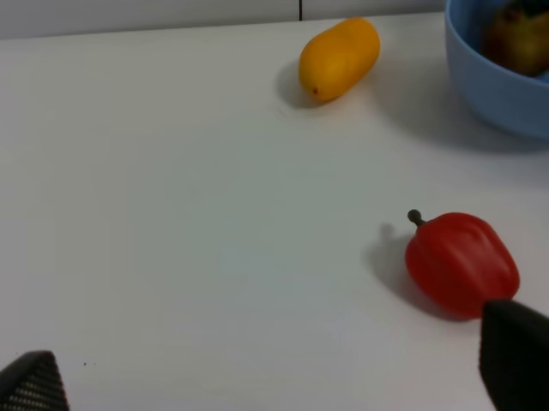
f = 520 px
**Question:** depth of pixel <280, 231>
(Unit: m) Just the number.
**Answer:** 0.453

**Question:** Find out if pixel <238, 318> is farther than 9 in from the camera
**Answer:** yes

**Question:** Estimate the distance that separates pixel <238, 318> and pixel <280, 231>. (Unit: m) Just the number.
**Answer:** 0.089

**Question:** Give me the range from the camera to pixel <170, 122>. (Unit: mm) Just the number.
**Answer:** 541

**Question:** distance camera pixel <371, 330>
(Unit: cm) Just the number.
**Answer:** 39.5

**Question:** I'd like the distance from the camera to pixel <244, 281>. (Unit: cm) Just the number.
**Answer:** 42.2

